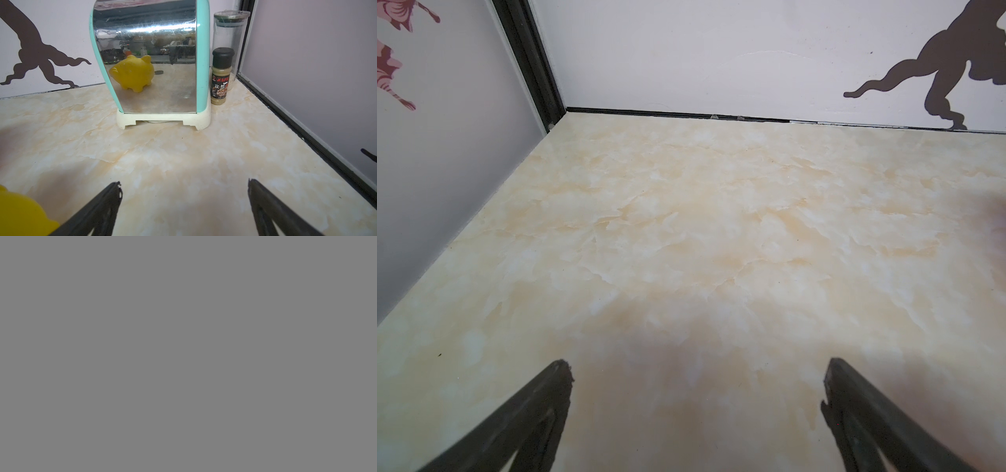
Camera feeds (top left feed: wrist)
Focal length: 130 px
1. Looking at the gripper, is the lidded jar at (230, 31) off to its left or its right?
Right.
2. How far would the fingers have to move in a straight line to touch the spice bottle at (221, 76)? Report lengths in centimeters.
Roughly 22.4 centimeters.
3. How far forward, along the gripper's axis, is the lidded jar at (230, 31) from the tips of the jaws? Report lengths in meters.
Roughly 0.239 meters.
